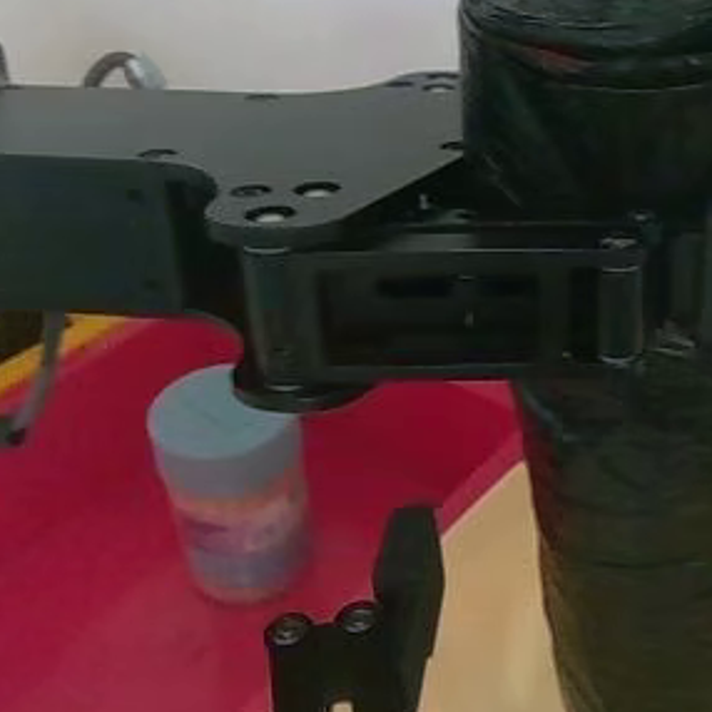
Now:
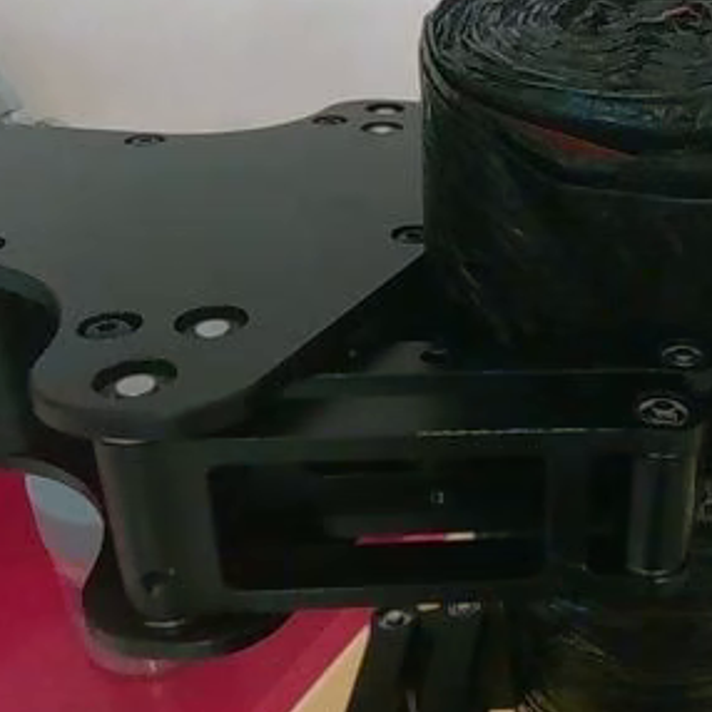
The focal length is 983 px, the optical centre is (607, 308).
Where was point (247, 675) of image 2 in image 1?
[334, 605]
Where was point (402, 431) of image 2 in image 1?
[449, 258]
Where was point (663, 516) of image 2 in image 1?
[624, 324]
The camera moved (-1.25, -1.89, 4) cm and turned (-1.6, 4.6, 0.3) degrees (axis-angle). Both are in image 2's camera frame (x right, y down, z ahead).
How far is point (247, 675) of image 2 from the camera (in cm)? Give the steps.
Same point in image 1: (334, 605)
Lens distortion: small
Corrected for the turn = (334, 605) rotated by (1.6, -4.6, -0.3) degrees = (251, 584)
Disparity in y = 584 - 675 = -91 px
Pixels from centre = 584 - 308 = 276 px
Depth = (focal length · move down - pixels from centre · move ahead) / disparity = (983 · (-1.89) - 276 · 4) / (-91) = (-1857.87 - 1104) / (-91) = -2961.87 / (-91) = 32.5 cm
